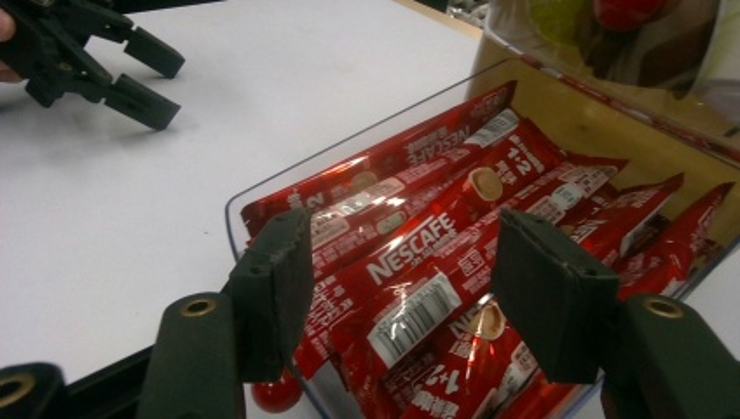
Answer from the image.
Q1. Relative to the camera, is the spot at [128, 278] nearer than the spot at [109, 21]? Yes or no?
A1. yes

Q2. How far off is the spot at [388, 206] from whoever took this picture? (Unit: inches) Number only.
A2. 5.9

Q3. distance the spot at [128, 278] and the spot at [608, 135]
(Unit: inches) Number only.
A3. 9.2

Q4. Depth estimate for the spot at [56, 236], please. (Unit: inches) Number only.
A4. 7.8

